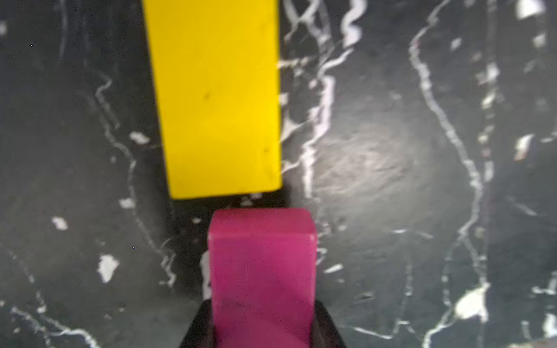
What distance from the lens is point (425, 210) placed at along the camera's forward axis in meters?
0.106

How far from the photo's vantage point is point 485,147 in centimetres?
10.0

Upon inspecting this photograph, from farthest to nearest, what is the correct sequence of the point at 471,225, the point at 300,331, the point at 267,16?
the point at 471,225 > the point at 300,331 > the point at 267,16

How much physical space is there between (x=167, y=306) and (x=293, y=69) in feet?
0.289

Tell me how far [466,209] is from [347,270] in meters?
0.048

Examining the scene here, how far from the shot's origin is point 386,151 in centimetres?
9.6

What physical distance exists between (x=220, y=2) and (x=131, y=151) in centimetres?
4.9

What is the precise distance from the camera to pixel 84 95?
0.254ft

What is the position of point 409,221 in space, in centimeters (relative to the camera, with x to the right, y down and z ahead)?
(4.7, 1.6, 10.6)

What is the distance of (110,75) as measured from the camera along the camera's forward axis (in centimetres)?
7.7

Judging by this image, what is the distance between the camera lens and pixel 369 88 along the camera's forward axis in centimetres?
8.8

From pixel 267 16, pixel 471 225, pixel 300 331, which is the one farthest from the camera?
pixel 471 225

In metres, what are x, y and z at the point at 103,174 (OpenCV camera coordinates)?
(-0.054, 0.000, 0.086)

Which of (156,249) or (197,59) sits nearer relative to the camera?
(197,59)

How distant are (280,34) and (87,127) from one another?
6.1 centimetres

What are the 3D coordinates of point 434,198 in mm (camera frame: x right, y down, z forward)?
(55, 8, 104)

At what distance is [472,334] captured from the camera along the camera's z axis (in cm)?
13.0

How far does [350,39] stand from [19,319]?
14.0 centimetres

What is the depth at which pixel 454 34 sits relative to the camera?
8.6 centimetres

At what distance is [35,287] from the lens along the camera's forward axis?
0.096 m

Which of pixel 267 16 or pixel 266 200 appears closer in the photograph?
pixel 267 16

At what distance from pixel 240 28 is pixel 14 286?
0.108 metres

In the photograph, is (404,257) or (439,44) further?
(404,257)
